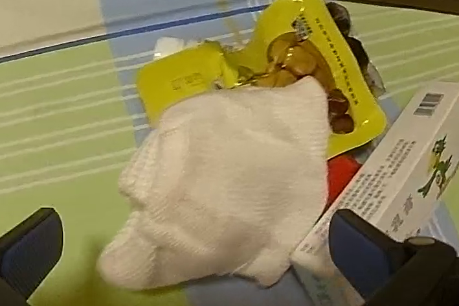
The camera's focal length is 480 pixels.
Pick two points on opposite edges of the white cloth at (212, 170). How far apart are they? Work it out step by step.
True span ≈ 6.9 cm
Edges: (211, 93), (215, 274)
Apparent span = √((215 − 211)² + (274 − 93)²) = 181 px
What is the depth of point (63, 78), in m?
0.24
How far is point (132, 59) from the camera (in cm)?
25.5
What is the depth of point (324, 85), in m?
0.21
